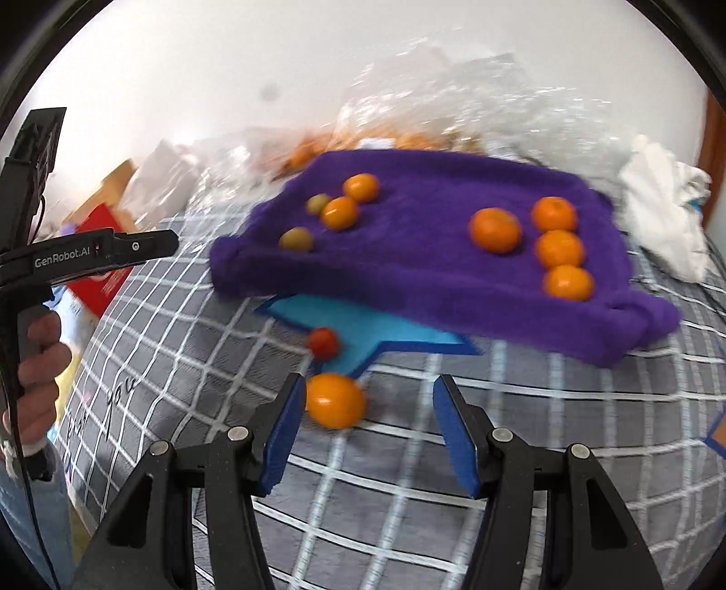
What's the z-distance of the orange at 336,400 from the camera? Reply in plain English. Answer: Measured from the camera, the orange at 336,400 is 15 cm away.
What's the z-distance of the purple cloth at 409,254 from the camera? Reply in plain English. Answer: Measured from the camera, the purple cloth at 409,254 is 23 cm away.
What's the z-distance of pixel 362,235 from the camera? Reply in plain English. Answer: Measured from the camera, pixel 362,235 is 26 cm away.
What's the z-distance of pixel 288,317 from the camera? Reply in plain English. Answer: Measured from the camera, pixel 288,317 is 22 cm away.
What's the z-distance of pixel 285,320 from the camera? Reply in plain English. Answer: Measured from the camera, pixel 285,320 is 21 cm away.
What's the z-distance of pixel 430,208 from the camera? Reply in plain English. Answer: Measured from the camera, pixel 430,208 is 27 cm away.
